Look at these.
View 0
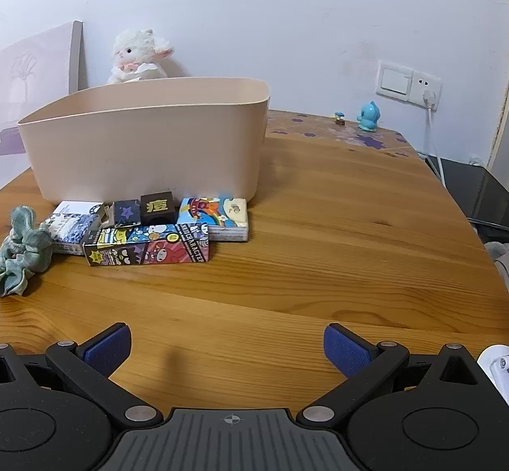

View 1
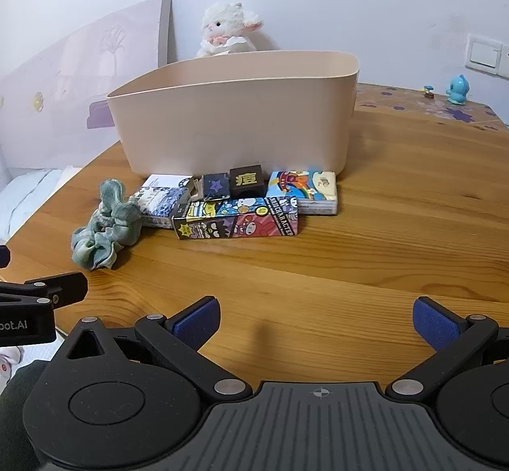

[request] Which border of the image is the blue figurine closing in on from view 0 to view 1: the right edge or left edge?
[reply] right edge
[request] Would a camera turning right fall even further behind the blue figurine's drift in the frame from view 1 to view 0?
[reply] yes
